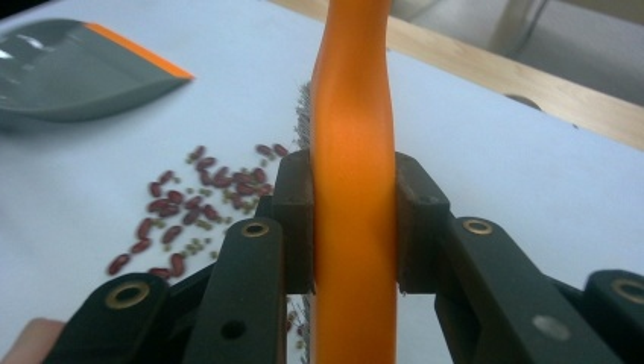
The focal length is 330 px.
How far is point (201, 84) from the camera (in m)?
0.335
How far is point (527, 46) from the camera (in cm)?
130.1
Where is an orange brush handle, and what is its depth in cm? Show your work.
Pixel: (351, 123)
Opposite edges: (314, 181), (393, 182)
Apparent size = √((393 − 314)² + (182 − 181)²) = 79 px
Real size ≈ 1.8 cm
Distance = focal length × real size / apparent size = 330 × 1.8 / 79 = 7.5 cm
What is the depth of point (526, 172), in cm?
27.5
